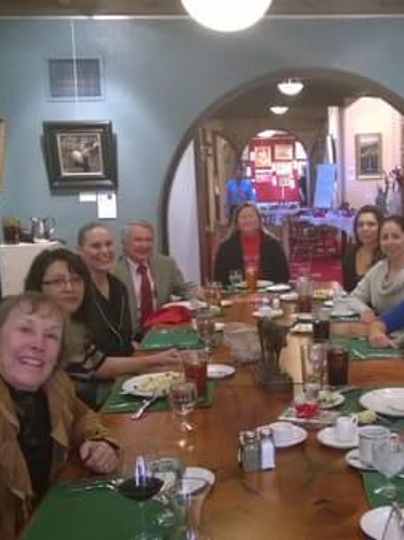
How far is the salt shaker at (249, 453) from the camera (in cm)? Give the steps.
Edges: (249, 430), (249, 472)
Real size ~ 10.4 cm
Size in pixels = 472 - 430 = 42 px
Focal length ~ 710 px
Depth = focal length * real size / size in pixels = 710 * 10.4 / 42 = 175.8 cm
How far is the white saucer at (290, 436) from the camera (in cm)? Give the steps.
Edges: (272, 434), (308, 434)
Real size ~ 10.0 cm
Size in pixels = 308 - 272 = 36 px
Depth = focal length * real size / size in pixels = 710 * 10.0 / 36 = 197.2 cm
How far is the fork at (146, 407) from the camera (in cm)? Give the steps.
Edges: (156, 394), (132, 419)
Real size ~ 11.5 cm
Size in pixels = sqrt((156 - 132)**2 + (419 - 394)**2) = 35 px
Depth = focal length * real size / size in pixels = 710 * 11.5 / 35 = 233.3 cm
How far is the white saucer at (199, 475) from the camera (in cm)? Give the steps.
Edges: (184, 470), (215, 478)
Real size ~ 7.8 cm
Size in pixels = sqrt((215 - 184)**2 + (478 - 470)**2) = 32 px
Depth = focal length * real size / size in pixels = 710 * 7.8 / 32 = 173.1 cm
